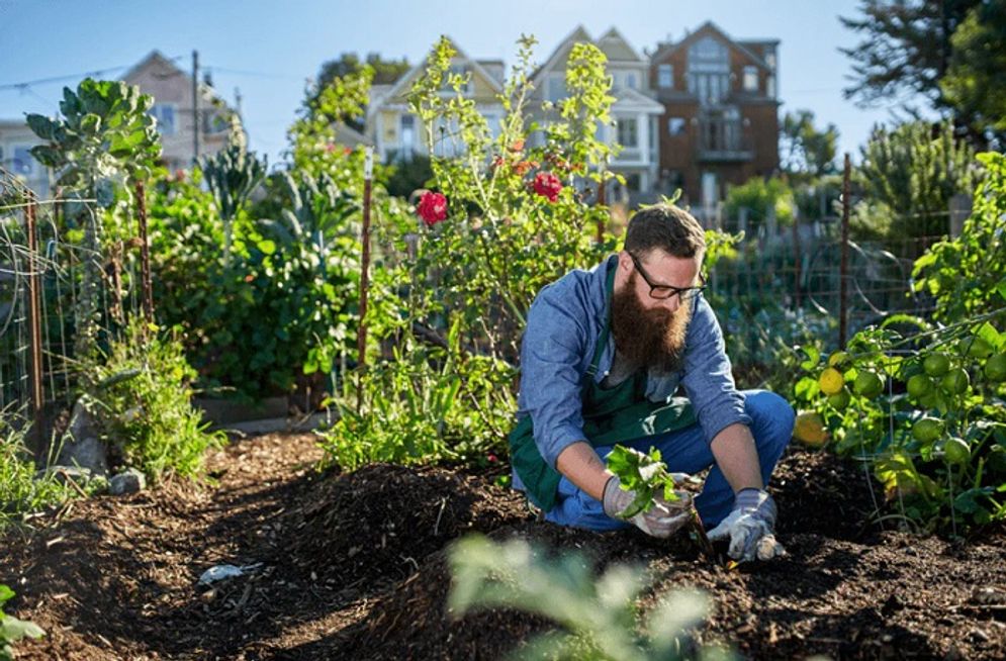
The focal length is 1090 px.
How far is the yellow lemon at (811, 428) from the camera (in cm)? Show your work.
Endpoints: (811, 411), (811, 446)
Physical size ≈ 13.1 cm
Apparent size = 446 - 411 = 35 px
Distance from the camera = focal length * physical size / apparent size = 1090 * 13.1 / 35 = 408.0 cm
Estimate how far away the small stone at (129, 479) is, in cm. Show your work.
Endpoints: (108, 482), (146, 482)
Physical size ≈ 16.0 cm
Apparent size = 146 - 108 = 38 px
Distance from the camera = focal length * physical size / apparent size = 1090 * 16.0 / 38 = 458.9 cm
